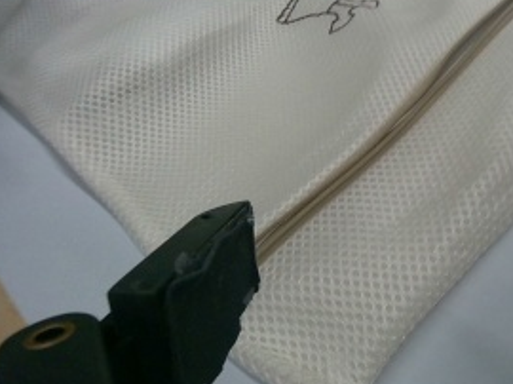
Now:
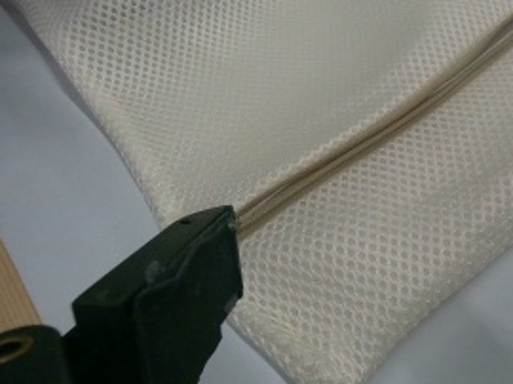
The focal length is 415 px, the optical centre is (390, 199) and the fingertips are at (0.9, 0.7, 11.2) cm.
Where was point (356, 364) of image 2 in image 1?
[353, 383]
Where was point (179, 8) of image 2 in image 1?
[161, 86]
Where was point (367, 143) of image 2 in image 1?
[342, 179]
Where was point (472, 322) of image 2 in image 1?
[456, 328]
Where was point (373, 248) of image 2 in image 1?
[356, 274]
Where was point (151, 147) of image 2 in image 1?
[149, 214]
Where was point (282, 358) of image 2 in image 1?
out of view
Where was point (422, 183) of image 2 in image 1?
[395, 208]
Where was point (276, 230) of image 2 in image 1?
[268, 272]
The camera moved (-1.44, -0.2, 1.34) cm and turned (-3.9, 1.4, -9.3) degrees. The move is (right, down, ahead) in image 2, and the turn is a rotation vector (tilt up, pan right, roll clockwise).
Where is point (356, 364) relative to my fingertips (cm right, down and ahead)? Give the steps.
In image 1: (353, 383)
Lens distortion: small
Without the rotation = (353, 383) rotated by (3.9, -1.4, 9.3) degrees = (318, 342)
Parallax in x = 318 - 356 = -38 px
Pixels from centre = 318 - 390 = -72 px
Depth = (focal length · move right - pixels from centre · move ahead) / parallax = (415 · (-1.44) - (-72) · 1.34) / (-38) = (-597.6 - (-96.48)) / (-38) = -501.12 / (-38) = 13.2 cm
Right of the camera = (x - centre x) · depth / focal length = (356 - 390) · 13.2 / 415 = -1.1 cm
Down from the camera = (y - centre y) · depth / focal length = (364 - 199) · 13.2 / 415 = 5.2 cm
Offset = (right, down, depth) - fingertips = (-1.1, 5.2, 13.2) - (0.9, 0.7, 11.2) = (-2.0, 4.5, 2.0) cm
Between the fingers? no
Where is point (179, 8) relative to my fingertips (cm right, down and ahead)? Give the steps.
In image 1: (161, 86)
Lens distortion: small
Without the rotation = (161, 86) rotated by (3.9, -1.4, 9.3) degrees = (166, 15)
Parallax in x = 166 - 179 = -13 px
Pixels from centre = 166 - 390 = -224 px
Depth = (focal length · move right - pixels from centre · move ahead) / parallax = (415 · (-1.44) - (-224) · 1.34) / (-13) = (-597.6 - (-300.16)) / (-13) = -297.44 / (-13) = 22.9 cm
Right of the camera ≈ -11.8 cm
Down from the camera ≈ -10.6 cm
Offset = (right, down, depth) - fingertips = (-11.8, -10.6, 22.9) - (0.9, 0.7, 11.2) = (-12.7, -11.3, 11.7) cm
Between the fingers? no
